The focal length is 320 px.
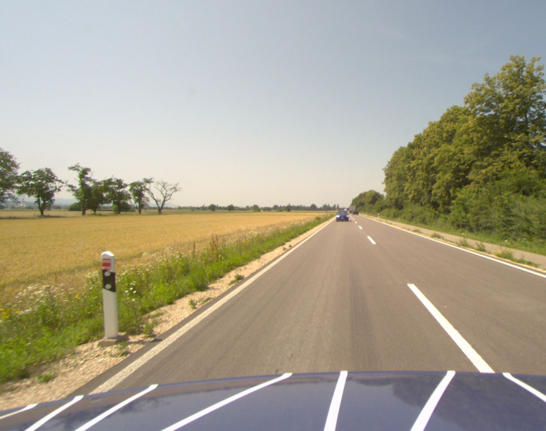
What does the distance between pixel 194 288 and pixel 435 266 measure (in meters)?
6.34

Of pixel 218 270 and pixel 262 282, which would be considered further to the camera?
pixel 218 270

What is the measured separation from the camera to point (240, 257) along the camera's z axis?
12885 millimetres

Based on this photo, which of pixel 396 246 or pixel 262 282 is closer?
pixel 262 282

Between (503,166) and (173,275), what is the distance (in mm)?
23919

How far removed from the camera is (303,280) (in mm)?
7711

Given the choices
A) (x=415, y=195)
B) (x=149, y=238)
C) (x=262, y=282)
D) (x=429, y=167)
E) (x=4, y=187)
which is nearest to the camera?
(x=262, y=282)

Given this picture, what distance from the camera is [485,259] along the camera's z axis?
937 centimetres

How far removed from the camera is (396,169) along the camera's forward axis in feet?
204

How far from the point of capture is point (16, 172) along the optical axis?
259ft

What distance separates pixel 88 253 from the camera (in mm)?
15842

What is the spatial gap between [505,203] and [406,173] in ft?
119

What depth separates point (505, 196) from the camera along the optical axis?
15.5m

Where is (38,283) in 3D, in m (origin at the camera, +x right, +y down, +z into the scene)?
(-5.90, 1.78, 10.01)

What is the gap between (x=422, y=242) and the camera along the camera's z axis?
14.9 metres

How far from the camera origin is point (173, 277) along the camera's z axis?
9.14 m

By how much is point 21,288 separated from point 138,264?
3174 mm

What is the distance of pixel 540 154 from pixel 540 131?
2.73 m

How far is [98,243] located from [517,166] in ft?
88.9

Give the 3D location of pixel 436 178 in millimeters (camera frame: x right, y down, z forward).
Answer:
(18952, -4301, 33191)

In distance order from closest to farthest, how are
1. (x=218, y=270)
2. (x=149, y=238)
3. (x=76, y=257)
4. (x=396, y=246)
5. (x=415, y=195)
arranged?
(x=218, y=270) < (x=396, y=246) < (x=76, y=257) < (x=149, y=238) < (x=415, y=195)

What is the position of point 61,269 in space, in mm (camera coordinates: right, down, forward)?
(-6416, 1728, 11932)

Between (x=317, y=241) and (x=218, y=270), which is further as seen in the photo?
(x=317, y=241)
